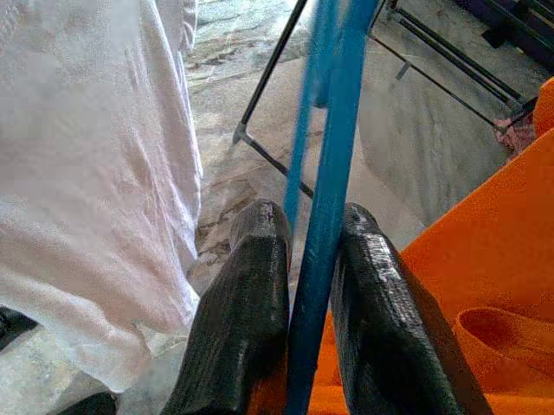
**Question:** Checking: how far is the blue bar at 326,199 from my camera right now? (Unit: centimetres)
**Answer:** 8.0 centimetres.

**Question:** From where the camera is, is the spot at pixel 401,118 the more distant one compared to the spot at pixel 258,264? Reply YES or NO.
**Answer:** YES.

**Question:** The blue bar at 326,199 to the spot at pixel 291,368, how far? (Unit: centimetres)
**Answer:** 3.8 centimetres.

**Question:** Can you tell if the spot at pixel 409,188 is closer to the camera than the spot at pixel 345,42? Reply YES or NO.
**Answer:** NO.

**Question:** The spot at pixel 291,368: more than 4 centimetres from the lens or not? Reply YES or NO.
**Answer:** YES.

